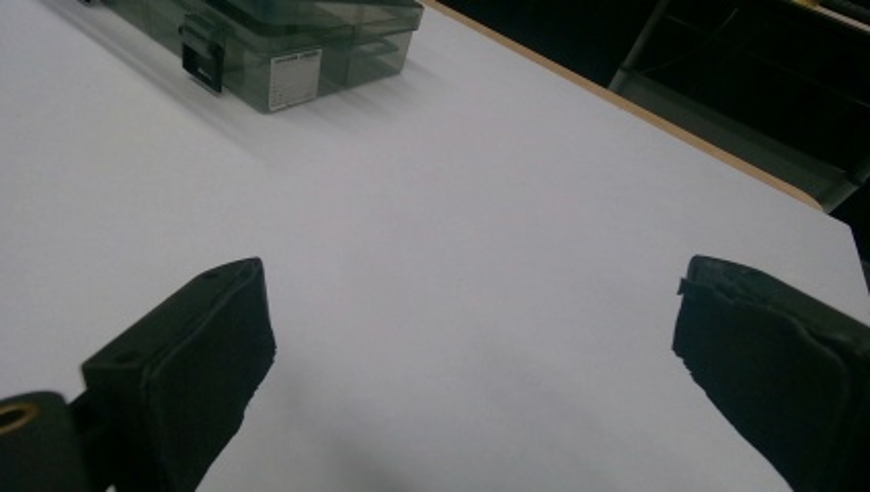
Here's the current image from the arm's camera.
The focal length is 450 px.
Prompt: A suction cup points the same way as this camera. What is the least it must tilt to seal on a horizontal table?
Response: 49 deg

